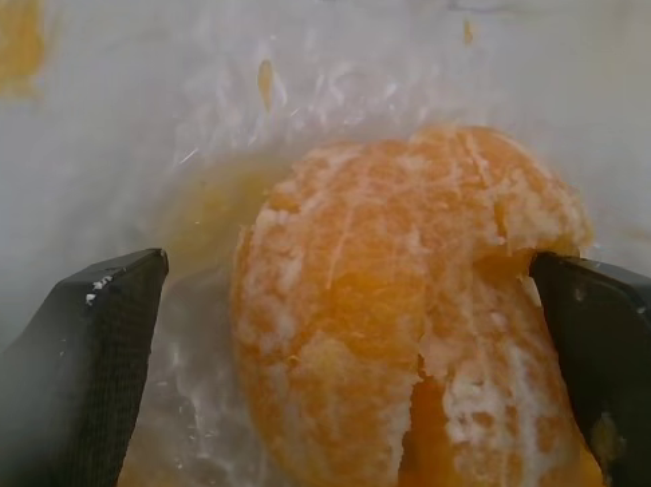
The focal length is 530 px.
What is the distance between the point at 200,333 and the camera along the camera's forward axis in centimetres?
9.8

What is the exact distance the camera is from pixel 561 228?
0.310 ft

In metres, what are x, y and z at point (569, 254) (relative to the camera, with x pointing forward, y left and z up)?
(0.096, -0.043, -0.002)

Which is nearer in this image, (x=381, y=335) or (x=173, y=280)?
(x=381, y=335)

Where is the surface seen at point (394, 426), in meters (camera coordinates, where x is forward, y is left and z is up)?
(0.075, -0.010, -0.026)

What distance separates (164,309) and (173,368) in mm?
11

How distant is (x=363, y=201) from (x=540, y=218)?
3.2 cm

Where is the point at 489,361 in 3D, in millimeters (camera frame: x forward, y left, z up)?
(80, -24, -18)

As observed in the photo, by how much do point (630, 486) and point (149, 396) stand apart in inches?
3.02

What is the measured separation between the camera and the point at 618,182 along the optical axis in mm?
119

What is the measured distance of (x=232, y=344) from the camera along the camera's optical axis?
0.308ft

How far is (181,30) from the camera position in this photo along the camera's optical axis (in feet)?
0.367

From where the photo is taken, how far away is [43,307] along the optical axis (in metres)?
0.066

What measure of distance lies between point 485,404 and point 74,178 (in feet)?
0.286

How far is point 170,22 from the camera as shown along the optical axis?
11.2cm

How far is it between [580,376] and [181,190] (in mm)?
79

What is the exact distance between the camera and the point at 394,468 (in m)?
0.077

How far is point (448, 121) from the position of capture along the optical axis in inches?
4.56

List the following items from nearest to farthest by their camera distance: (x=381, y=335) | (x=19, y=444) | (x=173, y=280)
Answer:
(x=19, y=444) < (x=381, y=335) < (x=173, y=280)

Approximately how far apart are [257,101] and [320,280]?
49mm

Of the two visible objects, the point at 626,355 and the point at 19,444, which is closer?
the point at 19,444

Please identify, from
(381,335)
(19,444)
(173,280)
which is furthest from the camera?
(173,280)

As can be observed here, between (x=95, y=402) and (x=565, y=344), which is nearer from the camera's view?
(x=95, y=402)
